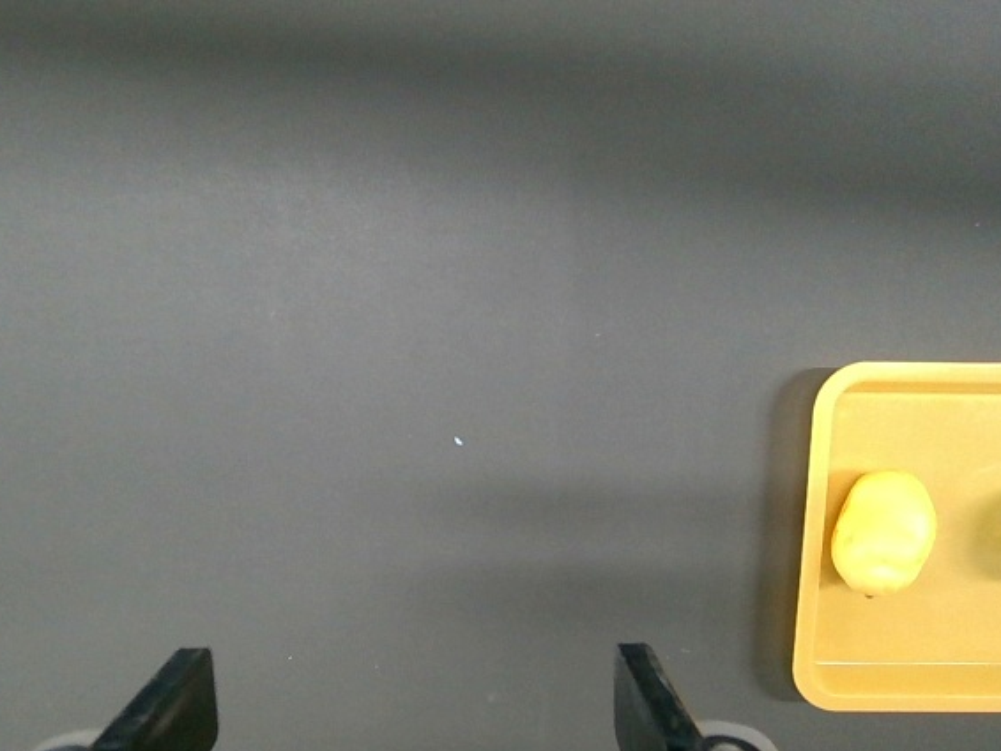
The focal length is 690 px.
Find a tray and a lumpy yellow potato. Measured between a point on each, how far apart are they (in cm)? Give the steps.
Tray: pixel (936, 645), depth ≈ 53.5 cm
Lumpy yellow potato: pixel (885, 534), depth ≈ 47.5 cm
Offset across the image ≈ 12.5 cm
Depth offset = 53.5 - 47.5 = 6.0 cm
Distance = √(offset across the image² + depth offset²) = √(12.5² + 6.0²) = 13.9 cm
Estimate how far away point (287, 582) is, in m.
0.521
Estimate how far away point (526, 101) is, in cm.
48.3
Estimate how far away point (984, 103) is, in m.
0.487
